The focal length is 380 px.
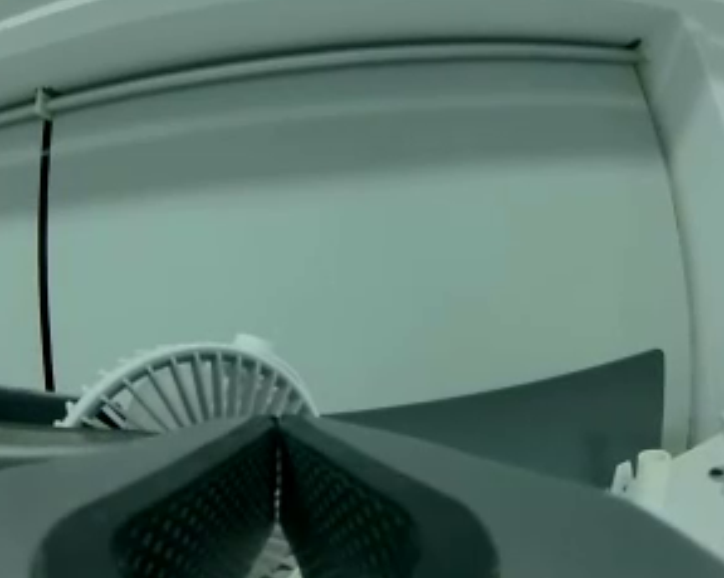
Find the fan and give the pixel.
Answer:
(169, 390)

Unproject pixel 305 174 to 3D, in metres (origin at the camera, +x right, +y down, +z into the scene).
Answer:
(-0.124, -0.258, 0.824)

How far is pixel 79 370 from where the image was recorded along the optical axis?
754mm

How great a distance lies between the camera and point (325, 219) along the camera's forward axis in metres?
0.827

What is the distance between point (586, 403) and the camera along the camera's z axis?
620 mm

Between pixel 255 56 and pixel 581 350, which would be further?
pixel 581 350

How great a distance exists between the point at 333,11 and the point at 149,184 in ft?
1.923

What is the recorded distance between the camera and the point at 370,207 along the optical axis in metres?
0.840

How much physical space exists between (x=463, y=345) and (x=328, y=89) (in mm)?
676

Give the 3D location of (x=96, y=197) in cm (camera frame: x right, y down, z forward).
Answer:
(-63.9, -21.3, 76.1)

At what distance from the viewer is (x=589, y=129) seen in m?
0.919

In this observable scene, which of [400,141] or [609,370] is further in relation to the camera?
[400,141]

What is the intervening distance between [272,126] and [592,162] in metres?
0.823

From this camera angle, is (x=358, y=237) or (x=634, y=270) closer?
(x=358, y=237)

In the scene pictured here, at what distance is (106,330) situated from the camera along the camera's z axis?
2.502 feet

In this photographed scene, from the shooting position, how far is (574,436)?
0.619 m

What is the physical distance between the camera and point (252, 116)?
811 millimetres

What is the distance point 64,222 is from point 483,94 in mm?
1111
